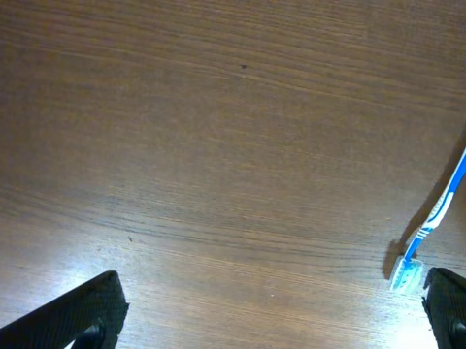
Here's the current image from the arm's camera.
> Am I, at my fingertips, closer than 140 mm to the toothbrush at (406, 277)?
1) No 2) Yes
1) No
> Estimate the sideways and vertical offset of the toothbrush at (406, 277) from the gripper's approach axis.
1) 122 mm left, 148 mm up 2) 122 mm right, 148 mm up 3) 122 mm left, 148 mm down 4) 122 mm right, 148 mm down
4) 122 mm right, 148 mm down
